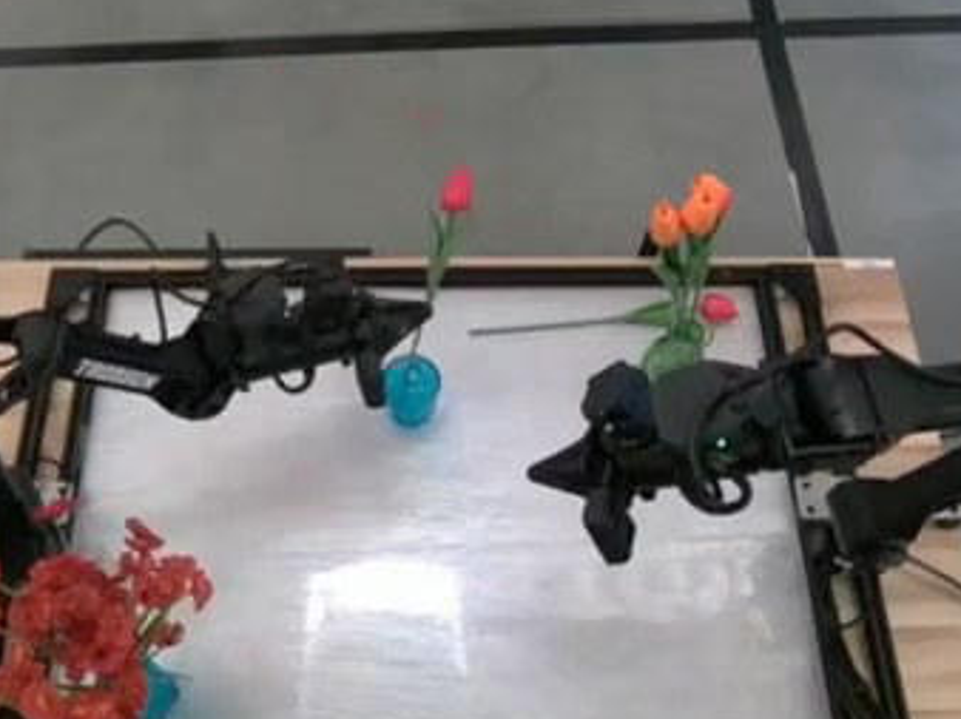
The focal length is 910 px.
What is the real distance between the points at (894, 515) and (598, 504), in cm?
39.0
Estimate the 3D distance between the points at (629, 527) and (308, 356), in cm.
38.5
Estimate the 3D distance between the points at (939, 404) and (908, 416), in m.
0.029
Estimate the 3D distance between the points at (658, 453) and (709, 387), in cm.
9.3
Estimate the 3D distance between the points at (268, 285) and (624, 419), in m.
0.365
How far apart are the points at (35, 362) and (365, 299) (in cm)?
33.3
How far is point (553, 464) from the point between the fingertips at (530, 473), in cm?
2.2
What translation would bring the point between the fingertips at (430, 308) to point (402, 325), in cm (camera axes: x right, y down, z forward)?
-3.0, 1.9, -1.4
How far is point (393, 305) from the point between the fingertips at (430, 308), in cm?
4.1
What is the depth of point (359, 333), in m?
0.910
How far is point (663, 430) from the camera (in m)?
0.689
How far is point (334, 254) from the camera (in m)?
0.967
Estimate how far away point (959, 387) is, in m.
0.639
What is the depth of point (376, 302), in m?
0.941
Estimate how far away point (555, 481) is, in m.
0.754
